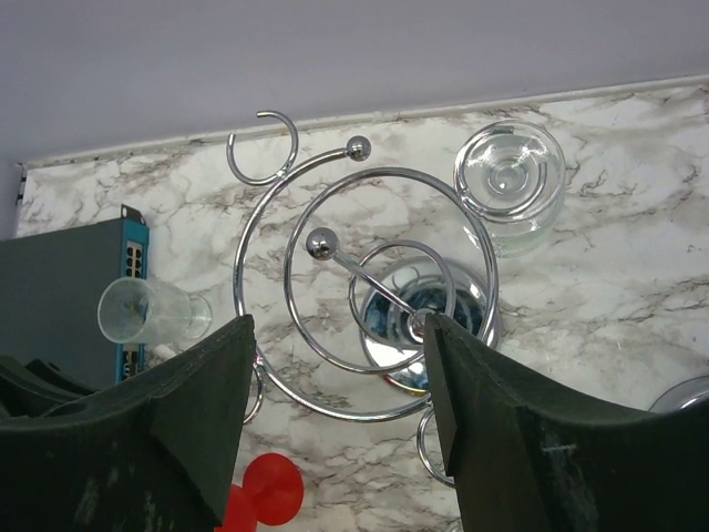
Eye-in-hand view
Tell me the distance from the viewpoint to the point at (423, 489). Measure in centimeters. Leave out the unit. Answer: 43.5
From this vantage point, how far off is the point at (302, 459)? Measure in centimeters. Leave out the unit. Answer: 47.5
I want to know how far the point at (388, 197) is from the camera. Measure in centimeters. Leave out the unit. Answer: 50.1
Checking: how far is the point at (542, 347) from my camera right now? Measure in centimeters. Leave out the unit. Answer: 42.7
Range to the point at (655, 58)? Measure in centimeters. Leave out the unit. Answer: 42.0
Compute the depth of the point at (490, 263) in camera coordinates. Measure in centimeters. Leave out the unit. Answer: 22.6
